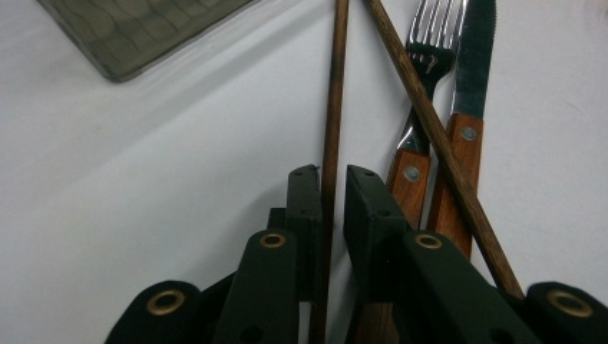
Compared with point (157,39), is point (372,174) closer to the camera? yep
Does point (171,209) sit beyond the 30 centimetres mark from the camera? nope
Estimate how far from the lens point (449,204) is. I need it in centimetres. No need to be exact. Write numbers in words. eleven centimetres
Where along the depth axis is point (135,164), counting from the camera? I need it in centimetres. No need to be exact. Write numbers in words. thirteen centimetres
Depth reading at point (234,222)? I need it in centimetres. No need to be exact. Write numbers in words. twelve centimetres
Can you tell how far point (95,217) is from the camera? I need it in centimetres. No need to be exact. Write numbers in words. twelve centimetres
